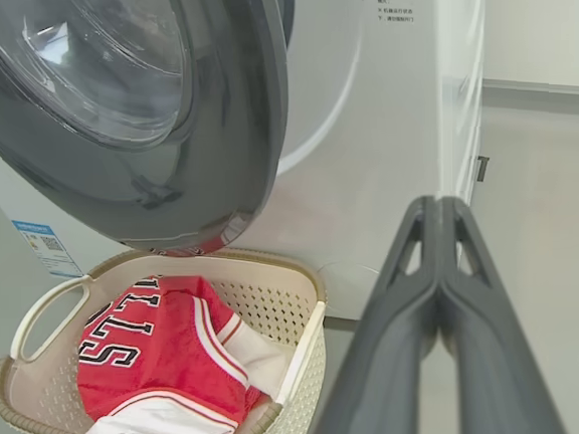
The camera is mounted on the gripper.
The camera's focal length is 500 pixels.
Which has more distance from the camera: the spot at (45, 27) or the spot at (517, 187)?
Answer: the spot at (517, 187)
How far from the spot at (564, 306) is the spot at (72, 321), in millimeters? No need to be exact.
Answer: 586mm
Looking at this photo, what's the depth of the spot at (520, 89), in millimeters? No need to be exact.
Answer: 966mm
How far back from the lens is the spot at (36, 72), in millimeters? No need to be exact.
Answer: 543mm
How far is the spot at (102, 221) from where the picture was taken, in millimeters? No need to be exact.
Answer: 530mm
